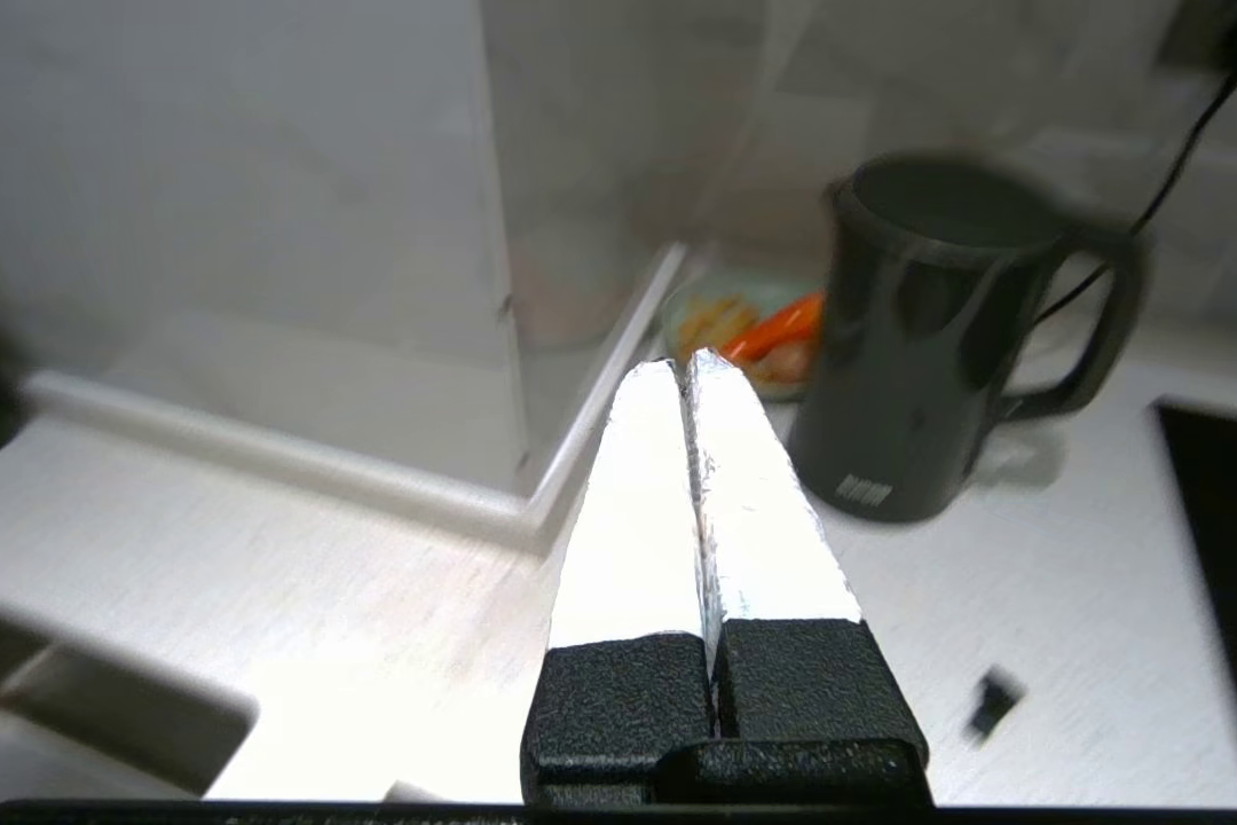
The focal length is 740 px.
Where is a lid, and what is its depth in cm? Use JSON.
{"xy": [940, 196], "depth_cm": 45.1}
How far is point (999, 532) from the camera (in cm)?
57.7
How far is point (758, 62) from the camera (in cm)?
64.9
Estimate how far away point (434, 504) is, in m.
0.547
